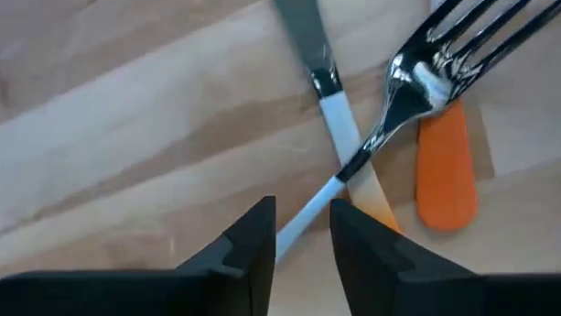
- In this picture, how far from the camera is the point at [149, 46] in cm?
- 10.9 centimetres
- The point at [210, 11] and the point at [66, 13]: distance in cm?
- 5.5 centimetres
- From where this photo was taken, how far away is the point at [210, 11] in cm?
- 10.3 centimetres
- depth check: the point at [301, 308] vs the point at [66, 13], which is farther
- the point at [301, 308]
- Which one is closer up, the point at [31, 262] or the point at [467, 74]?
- the point at [467, 74]
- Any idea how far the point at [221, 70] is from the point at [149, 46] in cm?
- 2.8 centimetres
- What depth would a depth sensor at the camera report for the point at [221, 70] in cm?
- 10.9 centimetres
